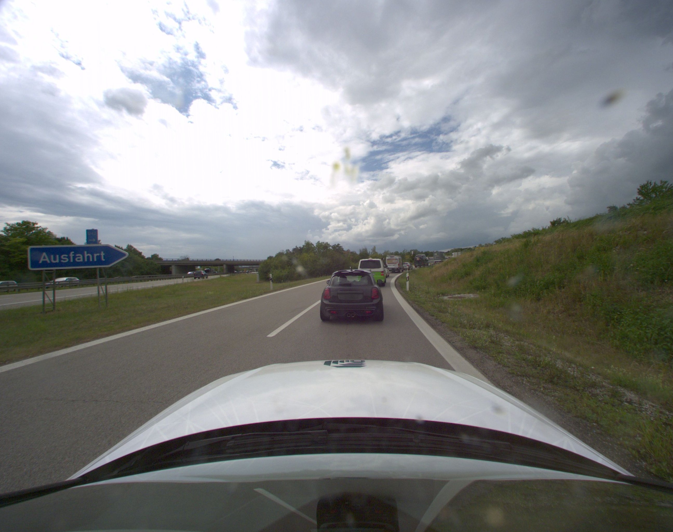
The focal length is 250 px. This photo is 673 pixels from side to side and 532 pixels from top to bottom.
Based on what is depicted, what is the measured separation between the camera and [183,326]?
6.66 metres

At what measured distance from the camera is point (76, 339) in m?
5.36

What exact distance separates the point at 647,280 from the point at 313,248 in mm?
51714

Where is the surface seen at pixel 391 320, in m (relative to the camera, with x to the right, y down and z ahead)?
(1.37, 1.49, 6.82)

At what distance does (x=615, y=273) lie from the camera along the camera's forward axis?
705 centimetres

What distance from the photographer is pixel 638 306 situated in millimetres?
5335

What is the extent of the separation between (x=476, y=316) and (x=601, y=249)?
18.1ft

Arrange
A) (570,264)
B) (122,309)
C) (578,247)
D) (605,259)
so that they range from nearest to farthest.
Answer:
(605,259)
(570,264)
(578,247)
(122,309)

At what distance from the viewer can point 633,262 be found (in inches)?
268

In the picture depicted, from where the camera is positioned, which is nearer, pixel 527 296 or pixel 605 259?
pixel 605 259

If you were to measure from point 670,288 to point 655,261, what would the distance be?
3.28 ft

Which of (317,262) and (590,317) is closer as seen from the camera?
(590,317)

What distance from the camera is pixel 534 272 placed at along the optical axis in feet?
34.5

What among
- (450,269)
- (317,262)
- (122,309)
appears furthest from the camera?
(317,262)

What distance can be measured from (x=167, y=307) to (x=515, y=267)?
50.9 ft

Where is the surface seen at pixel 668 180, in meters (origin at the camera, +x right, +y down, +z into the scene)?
(45.79, -11.55, 35.21)

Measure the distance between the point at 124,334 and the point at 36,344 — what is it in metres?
1.50

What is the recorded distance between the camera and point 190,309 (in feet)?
30.1

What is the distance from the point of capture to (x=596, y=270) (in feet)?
25.0

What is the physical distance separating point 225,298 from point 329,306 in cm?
828

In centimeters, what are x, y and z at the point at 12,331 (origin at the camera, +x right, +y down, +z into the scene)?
(-897, 179, 687)

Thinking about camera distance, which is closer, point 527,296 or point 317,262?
point 527,296

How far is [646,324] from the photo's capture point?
4728mm
